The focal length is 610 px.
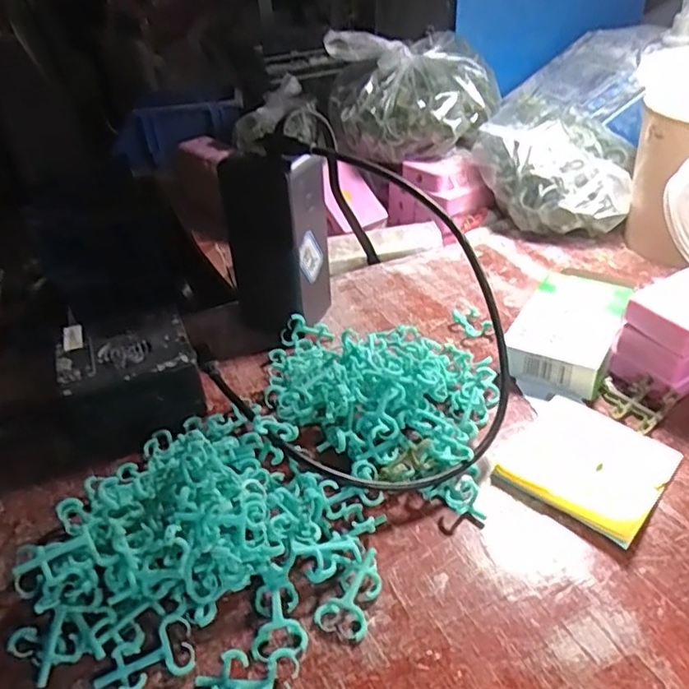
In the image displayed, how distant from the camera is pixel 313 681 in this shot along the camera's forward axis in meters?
0.250

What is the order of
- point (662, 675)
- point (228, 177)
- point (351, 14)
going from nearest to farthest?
point (662, 675)
point (228, 177)
point (351, 14)

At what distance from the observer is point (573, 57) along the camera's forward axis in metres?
0.659

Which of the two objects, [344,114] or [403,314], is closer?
[403,314]

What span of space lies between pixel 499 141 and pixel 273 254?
24.5cm

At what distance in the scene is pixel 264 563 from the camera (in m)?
0.275

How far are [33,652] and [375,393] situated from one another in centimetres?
20.0

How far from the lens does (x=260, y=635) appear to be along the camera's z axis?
10.32 inches

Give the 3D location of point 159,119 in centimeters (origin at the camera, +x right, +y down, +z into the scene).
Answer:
(-22.3, -27.1, 73.3)

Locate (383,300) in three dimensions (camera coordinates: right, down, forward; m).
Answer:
(0.031, -0.034, 0.476)

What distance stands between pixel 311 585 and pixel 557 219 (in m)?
0.377

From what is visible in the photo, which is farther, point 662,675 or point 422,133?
point 422,133

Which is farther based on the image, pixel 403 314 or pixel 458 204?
pixel 458 204

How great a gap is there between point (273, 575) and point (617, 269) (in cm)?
37.7

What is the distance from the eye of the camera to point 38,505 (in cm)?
33.0

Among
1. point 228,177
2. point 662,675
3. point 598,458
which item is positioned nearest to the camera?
point 662,675

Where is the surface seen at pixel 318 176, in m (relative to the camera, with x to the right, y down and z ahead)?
(-0.016, -0.106, 0.385)

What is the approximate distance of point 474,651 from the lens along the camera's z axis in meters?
0.257

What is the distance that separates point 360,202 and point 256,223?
232 millimetres

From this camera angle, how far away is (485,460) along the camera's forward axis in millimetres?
335

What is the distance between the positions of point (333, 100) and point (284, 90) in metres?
0.077

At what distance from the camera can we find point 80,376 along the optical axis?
13.47 inches

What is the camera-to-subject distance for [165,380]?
0.347m
